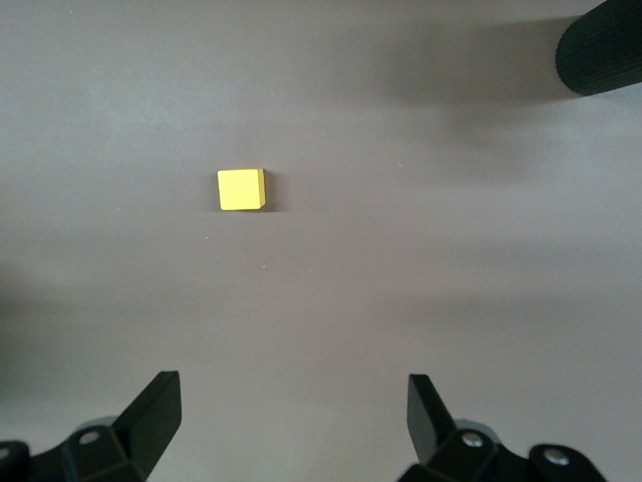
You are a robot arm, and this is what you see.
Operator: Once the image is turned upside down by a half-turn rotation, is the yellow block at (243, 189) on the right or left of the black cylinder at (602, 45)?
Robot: right
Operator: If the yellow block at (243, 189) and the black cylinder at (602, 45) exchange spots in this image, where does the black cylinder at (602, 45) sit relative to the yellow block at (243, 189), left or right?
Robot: left
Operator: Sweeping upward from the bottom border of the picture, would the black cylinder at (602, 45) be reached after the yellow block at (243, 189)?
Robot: yes
